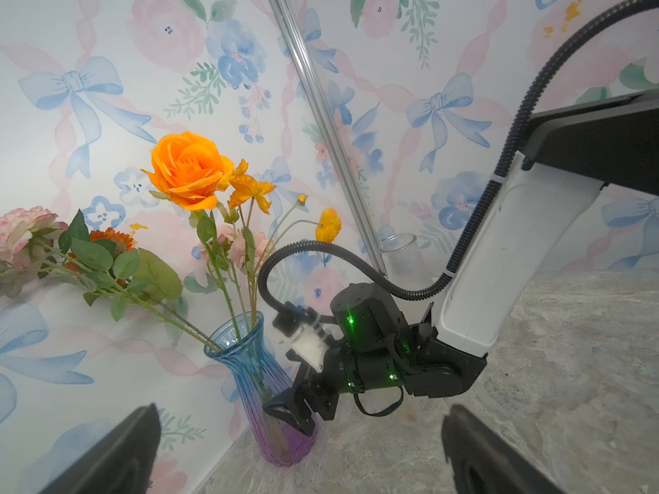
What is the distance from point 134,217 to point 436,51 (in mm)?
661

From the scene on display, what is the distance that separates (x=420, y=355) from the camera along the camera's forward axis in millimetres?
337

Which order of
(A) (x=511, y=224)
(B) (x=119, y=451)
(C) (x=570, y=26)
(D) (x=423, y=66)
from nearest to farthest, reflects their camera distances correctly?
(B) (x=119, y=451) → (A) (x=511, y=224) → (C) (x=570, y=26) → (D) (x=423, y=66)

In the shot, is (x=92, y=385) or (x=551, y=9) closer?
(x=92, y=385)

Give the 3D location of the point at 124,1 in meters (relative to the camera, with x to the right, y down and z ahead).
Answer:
(-0.377, -0.419, 0.512)

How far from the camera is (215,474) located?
1.656ft

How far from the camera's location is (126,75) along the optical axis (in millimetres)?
505

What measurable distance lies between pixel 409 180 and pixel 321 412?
590 millimetres

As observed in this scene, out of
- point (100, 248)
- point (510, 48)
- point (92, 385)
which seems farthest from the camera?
point (510, 48)

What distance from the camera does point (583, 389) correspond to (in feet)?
1.364

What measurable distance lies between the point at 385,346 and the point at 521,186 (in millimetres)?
204

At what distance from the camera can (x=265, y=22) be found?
2.419 feet

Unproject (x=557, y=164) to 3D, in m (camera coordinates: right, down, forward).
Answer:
(0.153, -0.052, 0.221)

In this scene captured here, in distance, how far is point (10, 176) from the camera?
383 mm

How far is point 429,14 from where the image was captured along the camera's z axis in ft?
2.003

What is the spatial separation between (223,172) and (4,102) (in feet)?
1.346

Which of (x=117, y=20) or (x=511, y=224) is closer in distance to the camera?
(x=511, y=224)

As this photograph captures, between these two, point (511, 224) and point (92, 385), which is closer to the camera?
point (511, 224)

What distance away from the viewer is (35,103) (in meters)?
0.411

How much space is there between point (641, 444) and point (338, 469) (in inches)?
13.66

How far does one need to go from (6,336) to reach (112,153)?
0.298 metres

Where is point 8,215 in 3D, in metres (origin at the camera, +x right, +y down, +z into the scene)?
(-0.391, -0.036, 0.322)

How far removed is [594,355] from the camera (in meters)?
0.454
